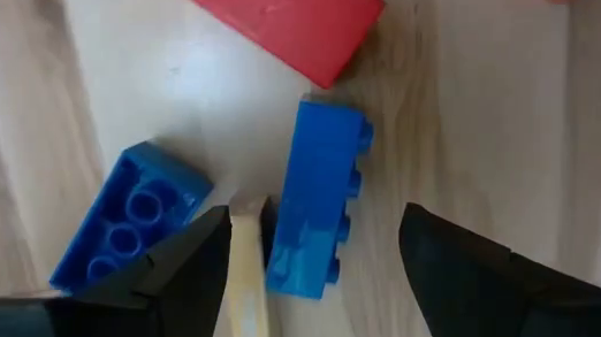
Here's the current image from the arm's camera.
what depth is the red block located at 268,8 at Approximately 4.1 in
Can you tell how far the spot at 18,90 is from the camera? Approximately 5.5 in
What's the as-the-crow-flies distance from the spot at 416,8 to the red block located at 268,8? Approximately 2.3 in
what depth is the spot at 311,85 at Approximately 5.5 in
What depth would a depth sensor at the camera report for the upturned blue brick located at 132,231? Approximately 5.1 in
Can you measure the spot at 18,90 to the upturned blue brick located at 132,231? Approximately 3.0 in
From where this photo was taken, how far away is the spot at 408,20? Approximately 5.2 in
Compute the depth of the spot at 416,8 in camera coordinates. Approximately 5.2 in
